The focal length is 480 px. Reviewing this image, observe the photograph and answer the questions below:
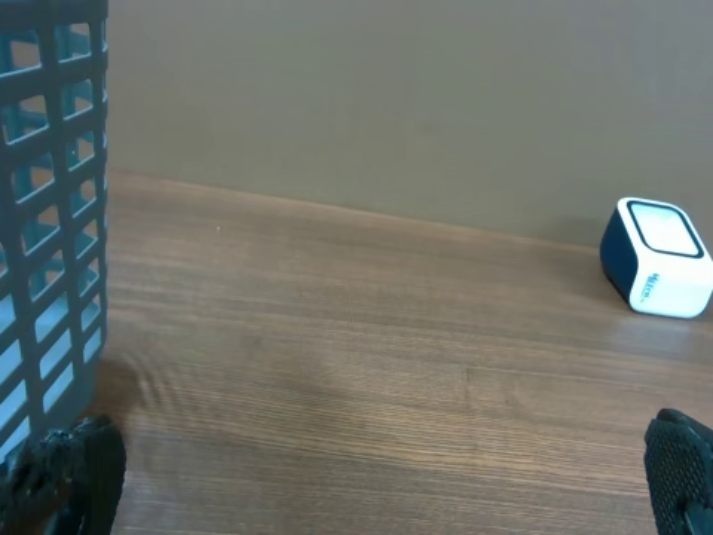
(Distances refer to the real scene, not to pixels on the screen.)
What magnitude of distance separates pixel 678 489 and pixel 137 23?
2.046ft

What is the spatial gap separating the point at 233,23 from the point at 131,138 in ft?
0.630

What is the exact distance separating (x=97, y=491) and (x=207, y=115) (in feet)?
1.826

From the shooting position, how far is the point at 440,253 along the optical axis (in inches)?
21.62

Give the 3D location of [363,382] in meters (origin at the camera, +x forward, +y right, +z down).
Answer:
(0.357, 0.006, 0.085)

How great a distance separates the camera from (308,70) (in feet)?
1.804

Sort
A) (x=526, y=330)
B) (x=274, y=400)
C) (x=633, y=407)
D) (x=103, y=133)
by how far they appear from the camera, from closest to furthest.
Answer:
(x=103, y=133) → (x=274, y=400) → (x=633, y=407) → (x=526, y=330)

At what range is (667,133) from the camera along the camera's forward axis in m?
0.548

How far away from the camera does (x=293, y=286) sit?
0.455m

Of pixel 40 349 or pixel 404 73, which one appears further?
pixel 404 73

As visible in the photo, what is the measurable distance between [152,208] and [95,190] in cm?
31.4

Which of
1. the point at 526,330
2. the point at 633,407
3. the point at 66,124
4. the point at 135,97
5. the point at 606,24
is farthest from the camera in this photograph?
the point at 135,97

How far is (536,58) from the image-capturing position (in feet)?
1.711

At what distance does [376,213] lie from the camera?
62.6 centimetres

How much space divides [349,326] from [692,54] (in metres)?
0.486

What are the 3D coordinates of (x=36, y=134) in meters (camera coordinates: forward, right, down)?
(0.195, -0.122, -0.051)

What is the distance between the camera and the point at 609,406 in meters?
0.363

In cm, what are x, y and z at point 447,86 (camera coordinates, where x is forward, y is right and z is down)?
(54.6, 10.6, -20.7)

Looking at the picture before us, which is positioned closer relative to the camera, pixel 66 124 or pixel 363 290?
pixel 66 124

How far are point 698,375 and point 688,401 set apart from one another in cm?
5.0

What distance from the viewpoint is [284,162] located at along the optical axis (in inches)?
23.87

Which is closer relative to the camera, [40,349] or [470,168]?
[40,349]

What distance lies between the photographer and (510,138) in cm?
56.8
